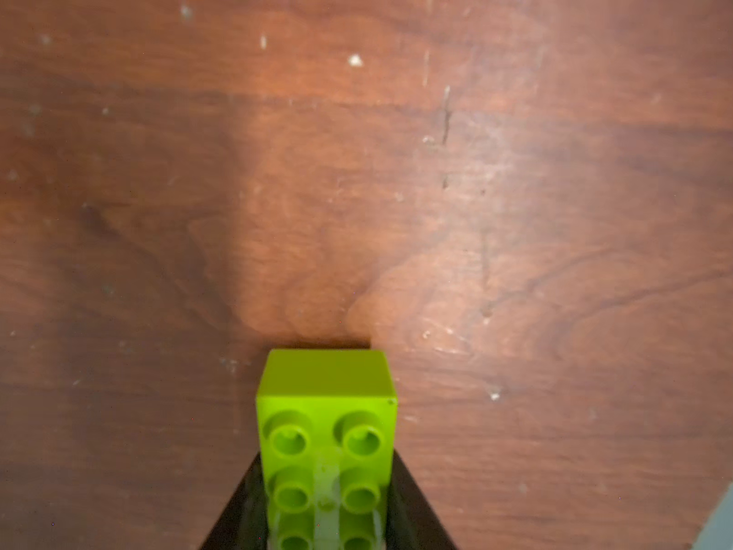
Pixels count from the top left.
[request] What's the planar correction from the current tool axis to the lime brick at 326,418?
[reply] 0.0 inches to the left and 1.1 inches up
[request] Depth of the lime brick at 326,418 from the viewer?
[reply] 2.8 inches
